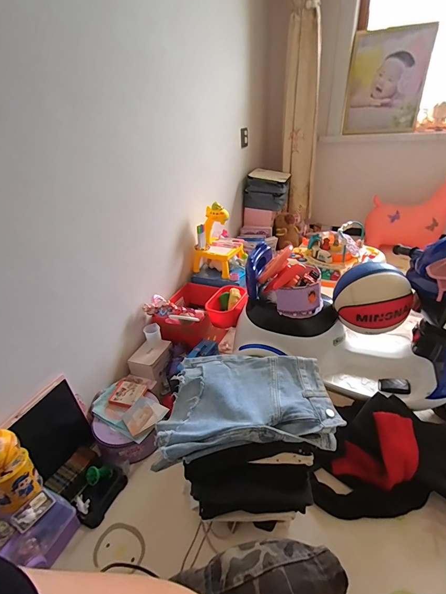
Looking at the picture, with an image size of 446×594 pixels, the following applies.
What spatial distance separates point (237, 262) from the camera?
1.363 metres

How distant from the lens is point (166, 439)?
22.63 inches

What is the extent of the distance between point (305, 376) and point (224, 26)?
132.9 centimetres

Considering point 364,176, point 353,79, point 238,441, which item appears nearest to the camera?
point 238,441

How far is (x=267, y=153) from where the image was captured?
205.6 cm

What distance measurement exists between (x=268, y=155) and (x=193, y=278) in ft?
3.915

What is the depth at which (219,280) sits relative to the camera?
134.9 cm

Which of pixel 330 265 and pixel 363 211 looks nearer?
pixel 330 265

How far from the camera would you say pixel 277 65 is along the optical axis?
1.746m

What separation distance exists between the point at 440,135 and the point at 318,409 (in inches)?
77.05

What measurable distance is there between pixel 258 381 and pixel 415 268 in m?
0.533

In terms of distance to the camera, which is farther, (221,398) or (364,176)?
(364,176)

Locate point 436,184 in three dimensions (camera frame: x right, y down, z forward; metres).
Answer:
(1.376, -0.721, 1.974)

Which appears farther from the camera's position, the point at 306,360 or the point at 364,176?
the point at 364,176

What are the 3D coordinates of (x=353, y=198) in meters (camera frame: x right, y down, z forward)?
(0.906, -0.676, 2.123)

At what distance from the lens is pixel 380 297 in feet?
2.503

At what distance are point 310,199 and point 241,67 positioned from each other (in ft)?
2.966

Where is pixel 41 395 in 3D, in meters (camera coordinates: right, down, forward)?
(-0.462, 0.252, 0.779)

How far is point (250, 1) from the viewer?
4.979 ft

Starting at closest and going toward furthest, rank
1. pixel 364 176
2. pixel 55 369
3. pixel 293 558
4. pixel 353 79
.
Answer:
pixel 293 558
pixel 55 369
pixel 353 79
pixel 364 176

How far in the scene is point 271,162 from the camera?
209.8cm

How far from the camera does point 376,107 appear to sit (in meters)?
1.811

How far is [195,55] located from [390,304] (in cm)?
114.0
